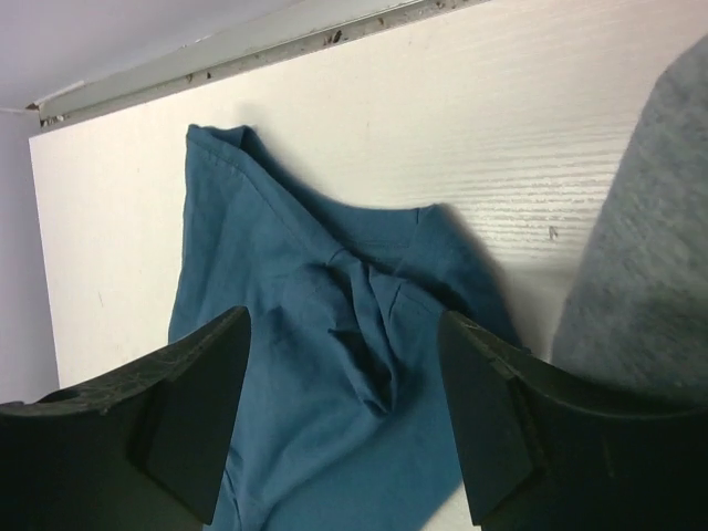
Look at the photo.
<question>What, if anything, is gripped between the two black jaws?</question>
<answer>Nothing appears to be gripped</answer>
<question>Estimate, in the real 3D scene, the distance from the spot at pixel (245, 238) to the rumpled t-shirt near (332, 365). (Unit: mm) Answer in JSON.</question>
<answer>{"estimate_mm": 98}</answer>
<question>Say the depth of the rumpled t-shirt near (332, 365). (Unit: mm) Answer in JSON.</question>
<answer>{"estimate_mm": 234}</answer>
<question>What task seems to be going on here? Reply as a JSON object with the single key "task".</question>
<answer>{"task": "picking up or folding a piece of teal-blue cloth"}</answer>
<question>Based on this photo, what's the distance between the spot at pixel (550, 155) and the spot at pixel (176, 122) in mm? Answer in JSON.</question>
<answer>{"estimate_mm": 268}</answer>
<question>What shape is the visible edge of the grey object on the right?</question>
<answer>Its visible edge is a smooth, rounded curve.</answer>
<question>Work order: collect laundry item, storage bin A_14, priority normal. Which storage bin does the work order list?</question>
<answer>A_14</answer>
